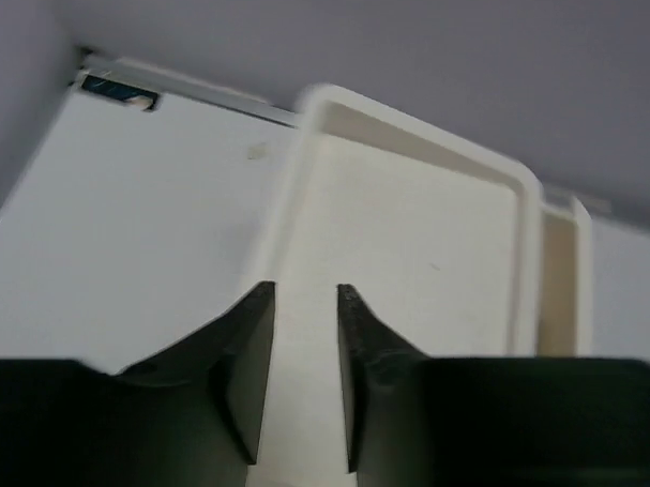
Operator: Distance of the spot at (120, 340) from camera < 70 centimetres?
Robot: Yes.
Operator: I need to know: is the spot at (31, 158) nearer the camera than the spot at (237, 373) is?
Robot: No.
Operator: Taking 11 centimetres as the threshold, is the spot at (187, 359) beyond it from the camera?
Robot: No.
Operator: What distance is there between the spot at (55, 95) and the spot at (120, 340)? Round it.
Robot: Best guess: 36 centimetres.
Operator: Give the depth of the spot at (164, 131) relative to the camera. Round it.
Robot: It's about 57 centimetres away.
